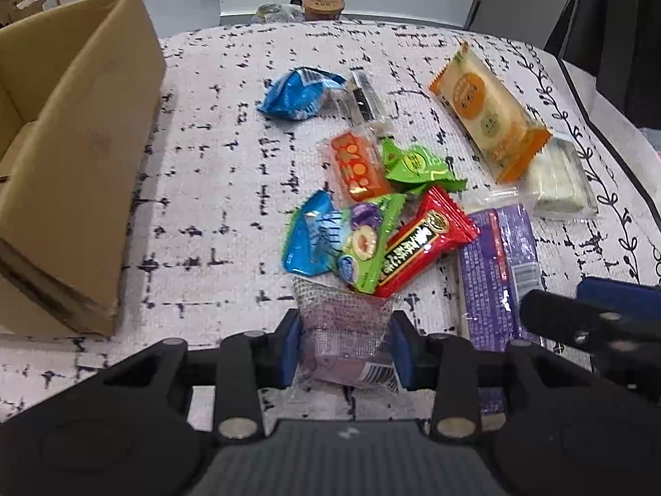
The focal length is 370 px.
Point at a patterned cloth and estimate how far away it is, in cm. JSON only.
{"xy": [231, 157], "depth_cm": 22.6}
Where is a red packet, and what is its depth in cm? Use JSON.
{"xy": [424, 242], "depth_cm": 18.0}
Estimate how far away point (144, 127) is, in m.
0.198
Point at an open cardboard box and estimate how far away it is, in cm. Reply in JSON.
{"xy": [71, 157], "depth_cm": 12.2}
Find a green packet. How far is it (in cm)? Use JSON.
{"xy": [419, 167], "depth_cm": 19.4}
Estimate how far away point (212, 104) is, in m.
0.254
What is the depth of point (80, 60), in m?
0.126
